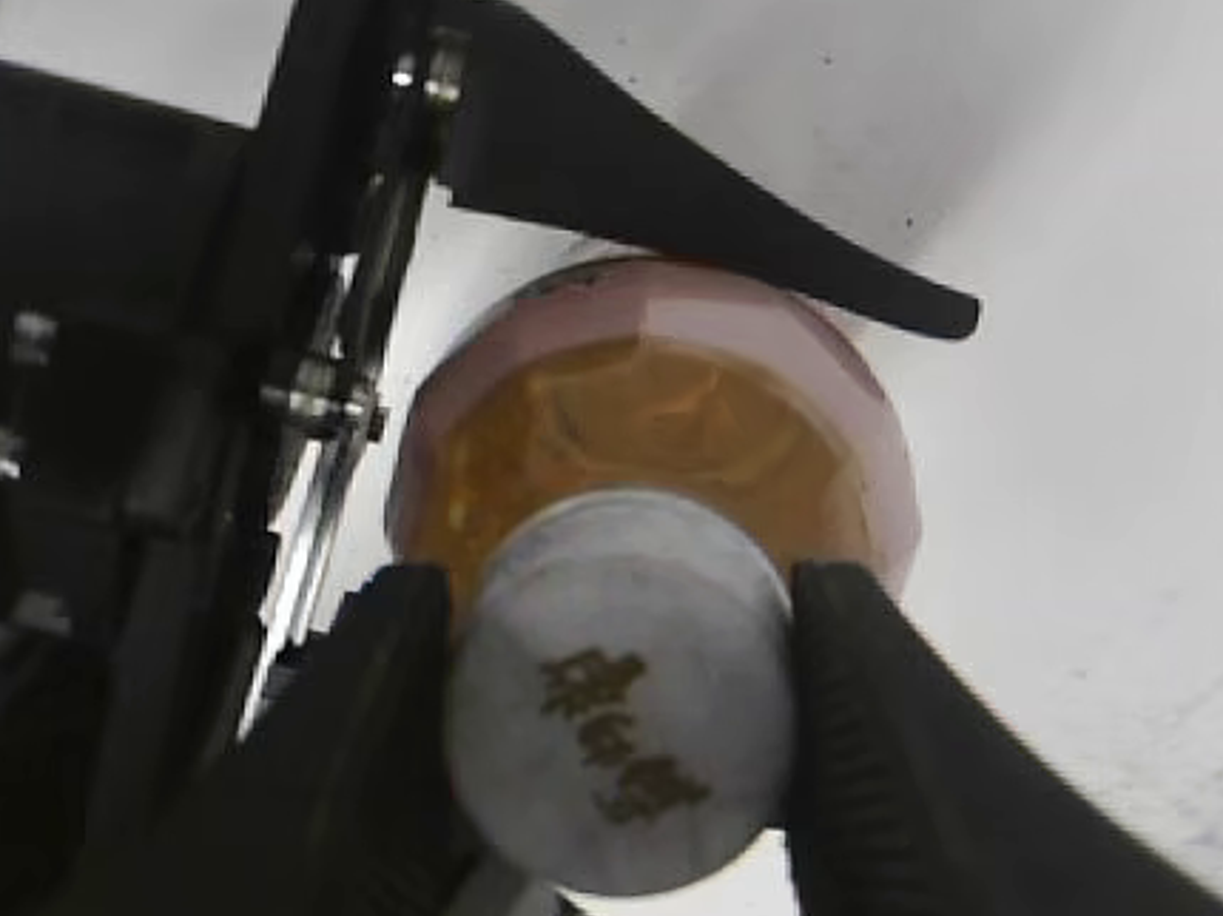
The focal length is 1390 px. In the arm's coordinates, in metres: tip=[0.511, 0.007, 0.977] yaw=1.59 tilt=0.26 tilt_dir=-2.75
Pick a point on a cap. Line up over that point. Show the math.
Cap: pixel (618, 695)
Where the gripper would land: (624, 675)
Error right in the picture: about 0.001 m
Error up in the picture: about 0.005 m
Picture right, in the arm's axes = (cos(yaw), sin(yaw)) = (cos(1.59), sin(1.59)) = (-0.019, 1.000)
Picture up, in the arm's axes = (-sin(yaw), cos(yaw)) = (-1.000, -0.019)
Move = error right * picture right + error up * picture up = 0.001 * (-0.019, 1.000) + 0.005 * (-1.000, -0.019) = (-0.005, 0.001) m
New position = tip + move = (0.511, 0.007) + (-0.005, 0.001) = (0.506, 0.008) m
Distance to move = sqrt((-0.005)^2 + 0.001^2) = 0.005 m
Lined up already (within 0.02 m)? 0.005 < 0.02, so yes
